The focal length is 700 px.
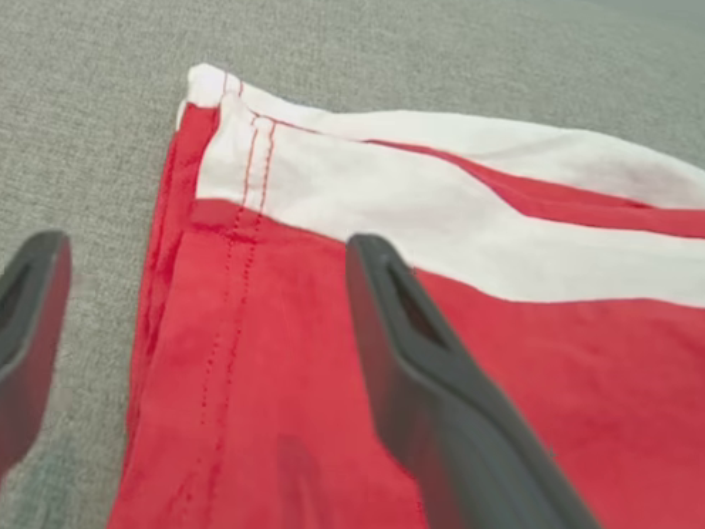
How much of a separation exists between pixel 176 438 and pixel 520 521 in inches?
3.20

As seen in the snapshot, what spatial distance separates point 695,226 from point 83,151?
17.6 centimetres

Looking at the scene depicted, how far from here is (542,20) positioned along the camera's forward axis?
334 mm

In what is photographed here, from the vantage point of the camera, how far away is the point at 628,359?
185 mm

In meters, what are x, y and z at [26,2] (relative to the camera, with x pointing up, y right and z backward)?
(0.090, -0.110, -0.216)

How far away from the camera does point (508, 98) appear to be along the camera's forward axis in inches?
10.55

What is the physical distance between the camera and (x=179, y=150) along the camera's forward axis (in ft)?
0.606

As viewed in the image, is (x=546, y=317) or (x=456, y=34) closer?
(x=546, y=317)

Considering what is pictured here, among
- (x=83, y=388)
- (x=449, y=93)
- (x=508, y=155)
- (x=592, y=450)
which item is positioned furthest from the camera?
(x=449, y=93)

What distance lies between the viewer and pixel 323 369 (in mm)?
159

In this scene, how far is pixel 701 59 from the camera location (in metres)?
0.368

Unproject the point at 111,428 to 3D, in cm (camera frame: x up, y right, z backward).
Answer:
(-3.5, -4.9, -14.0)

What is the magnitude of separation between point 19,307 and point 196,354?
69 millimetres

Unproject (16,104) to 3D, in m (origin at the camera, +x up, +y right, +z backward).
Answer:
(0.046, -0.096, -0.184)

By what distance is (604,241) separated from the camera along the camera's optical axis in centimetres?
21.0

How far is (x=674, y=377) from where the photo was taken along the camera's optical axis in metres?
0.186

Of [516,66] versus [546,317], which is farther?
[516,66]

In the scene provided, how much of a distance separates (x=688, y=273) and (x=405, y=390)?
0.478 ft

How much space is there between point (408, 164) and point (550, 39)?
15.5 centimetres

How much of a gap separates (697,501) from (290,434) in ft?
0.294

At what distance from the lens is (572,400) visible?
17.5 centimetres

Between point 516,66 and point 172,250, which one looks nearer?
point 172,250

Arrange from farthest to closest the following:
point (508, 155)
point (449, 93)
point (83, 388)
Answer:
1. point (449, 93)
2. point (508, 155)
3. point (83, 388)
